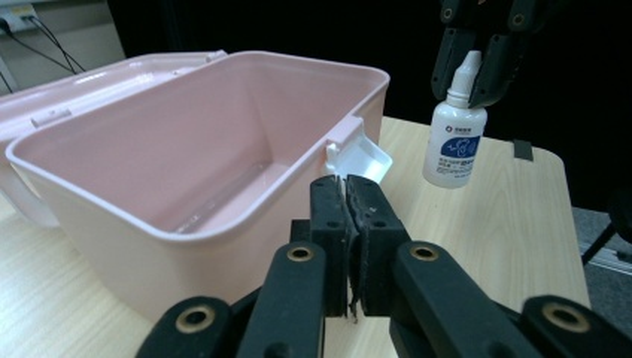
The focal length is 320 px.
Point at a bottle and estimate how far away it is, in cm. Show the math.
Location: (456, 126)
Endpoints: (440, 185), (478, 51)
Size in the image = sqrt((478 - 440)**2 + (185 - 51)**2) = 139 px
Real size ~ 8.4 cm
Distance = focal length * real size / size in the image = 320 * 8.4 / 139 = 19.3 cm
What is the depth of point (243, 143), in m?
0.357
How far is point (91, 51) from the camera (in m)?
1.411
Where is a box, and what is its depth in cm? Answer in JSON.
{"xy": [170, 175], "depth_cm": 28.2}
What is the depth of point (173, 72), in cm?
37.0
